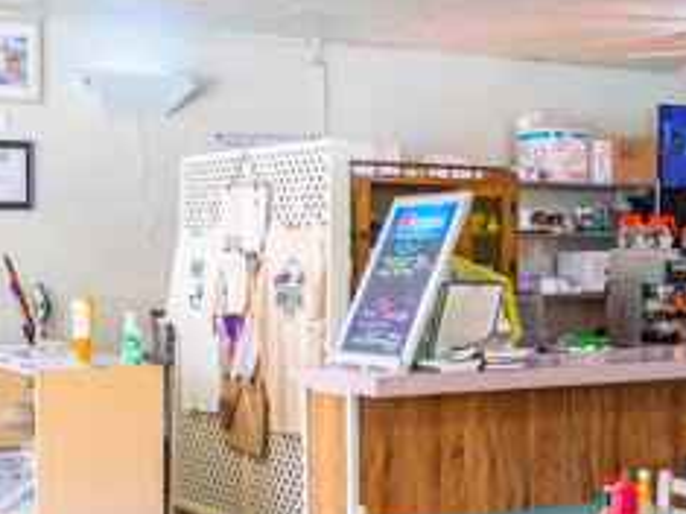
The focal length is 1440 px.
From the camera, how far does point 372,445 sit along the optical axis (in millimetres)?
4728

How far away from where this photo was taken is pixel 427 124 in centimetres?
974

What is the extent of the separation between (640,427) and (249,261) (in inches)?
101

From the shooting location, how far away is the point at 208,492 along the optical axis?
7.84m

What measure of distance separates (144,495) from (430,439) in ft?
5.57

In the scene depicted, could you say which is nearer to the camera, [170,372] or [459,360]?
[459,360]

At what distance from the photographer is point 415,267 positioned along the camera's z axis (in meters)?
4.88

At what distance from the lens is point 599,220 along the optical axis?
992cm

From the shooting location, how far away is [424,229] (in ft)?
16.5

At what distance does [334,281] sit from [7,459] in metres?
1.54

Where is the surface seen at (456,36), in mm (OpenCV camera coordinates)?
(713, -1351, 9037)

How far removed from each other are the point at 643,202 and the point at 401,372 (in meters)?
5.84

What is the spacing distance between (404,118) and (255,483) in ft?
10.7

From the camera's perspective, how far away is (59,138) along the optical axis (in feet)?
28.8

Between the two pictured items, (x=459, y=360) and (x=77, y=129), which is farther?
(x=77, y=129)

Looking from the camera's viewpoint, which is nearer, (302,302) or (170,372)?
(302,302)

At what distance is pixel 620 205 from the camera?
10254 mm

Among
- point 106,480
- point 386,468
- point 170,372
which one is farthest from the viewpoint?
point 170,372

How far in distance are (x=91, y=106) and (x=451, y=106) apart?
234cm

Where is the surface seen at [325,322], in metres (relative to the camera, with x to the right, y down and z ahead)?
(-0.07, 0.29, 6.43)

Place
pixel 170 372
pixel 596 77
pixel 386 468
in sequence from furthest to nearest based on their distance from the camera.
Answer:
pixel 596 77 → pixel 170 372 → pixel 386 468

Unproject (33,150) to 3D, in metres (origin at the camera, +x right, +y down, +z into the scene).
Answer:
(-1.70, -0.58, 8.72)

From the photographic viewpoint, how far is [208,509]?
7.82m
